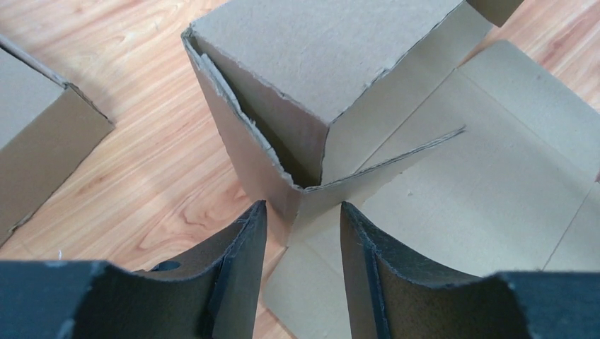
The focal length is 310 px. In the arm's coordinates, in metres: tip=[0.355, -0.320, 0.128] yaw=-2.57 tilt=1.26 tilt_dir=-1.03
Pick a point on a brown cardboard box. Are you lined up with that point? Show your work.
Brown cardboard box: pixel (55, 126)
Going straight down, the gripper lands at: (302, 208)
Offset right in the picture ≈ -0.172 m
Offset up in the picture ≈ 0.069 m
Picture right, in the arm's axes = (cos(yaw), sin(yaw)) = (cos(-2.57), sin(-2.57)) = (-0.841, -0.541)
Picture up, in the arm's axes = (-sin(yaw), cos(yaw)) = (0.541, -0.841)
Move = offset right · picture right + offset up · picture up = -0.172 · (-0.841, -0.541) + 0.069 · (0.541, -0.841) = (0.182, 0.035) m
Goal = tip + move = (0.355, -0.320) + (0.182, 0.035) = (0.537, -0.285) m
Distance to move = √(0.182² + 0.035²) = 0.185 m
Lined up (within 0.02 m)? 0.185 ≥ 0.02, so no
